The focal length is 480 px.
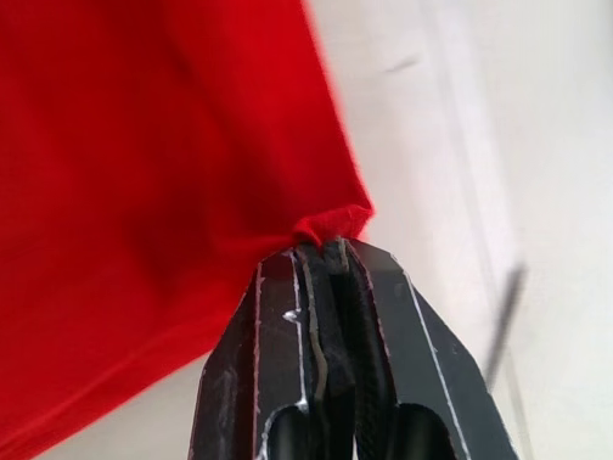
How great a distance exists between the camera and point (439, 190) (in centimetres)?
16.4

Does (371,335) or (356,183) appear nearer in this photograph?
(371,335)

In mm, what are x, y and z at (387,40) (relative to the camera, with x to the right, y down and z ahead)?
(25, -58, 143)

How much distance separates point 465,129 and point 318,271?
0.12 meters

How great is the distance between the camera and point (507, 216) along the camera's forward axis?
192mm

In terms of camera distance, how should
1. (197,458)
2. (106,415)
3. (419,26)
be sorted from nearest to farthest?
(197,458) → (106,415) → (419,26)

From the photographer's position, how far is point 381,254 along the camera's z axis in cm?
8.1

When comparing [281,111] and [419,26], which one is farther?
[419,26]

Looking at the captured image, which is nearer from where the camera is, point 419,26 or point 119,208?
point 119,208

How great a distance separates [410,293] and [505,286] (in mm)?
135

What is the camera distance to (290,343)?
64 millimetres

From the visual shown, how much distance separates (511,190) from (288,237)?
129 mm

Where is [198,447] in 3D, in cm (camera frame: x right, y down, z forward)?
(-1.3, 2.5, 5.6)

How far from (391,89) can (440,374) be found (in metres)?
0.10

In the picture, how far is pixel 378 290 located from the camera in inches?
2.80

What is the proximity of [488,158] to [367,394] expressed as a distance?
0.468ft

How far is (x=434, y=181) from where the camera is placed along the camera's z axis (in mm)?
163

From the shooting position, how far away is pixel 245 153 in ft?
0.34

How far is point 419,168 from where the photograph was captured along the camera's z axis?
0.16 meters

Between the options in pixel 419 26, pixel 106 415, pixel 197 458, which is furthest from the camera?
pixel 419 26

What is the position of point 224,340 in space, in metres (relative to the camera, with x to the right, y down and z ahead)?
(-0.011, 0.015, 0.065)

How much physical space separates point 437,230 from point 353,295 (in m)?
0.10

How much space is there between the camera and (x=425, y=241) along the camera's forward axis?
6.26 inches
